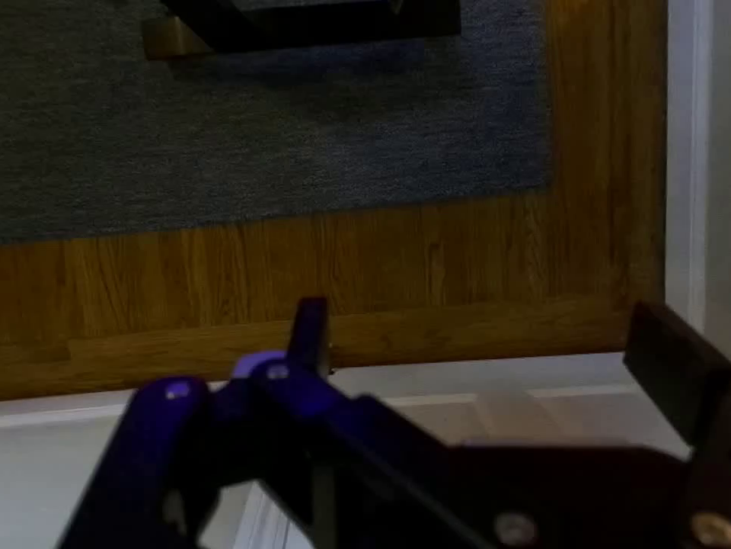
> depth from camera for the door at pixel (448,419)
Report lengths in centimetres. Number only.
107.8
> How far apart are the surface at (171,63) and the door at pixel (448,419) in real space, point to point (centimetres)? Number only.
97.5
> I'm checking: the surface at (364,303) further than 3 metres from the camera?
no
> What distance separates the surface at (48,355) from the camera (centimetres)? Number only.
138.5
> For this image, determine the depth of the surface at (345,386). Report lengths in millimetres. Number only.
1292
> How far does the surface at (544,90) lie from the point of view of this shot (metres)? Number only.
1.309
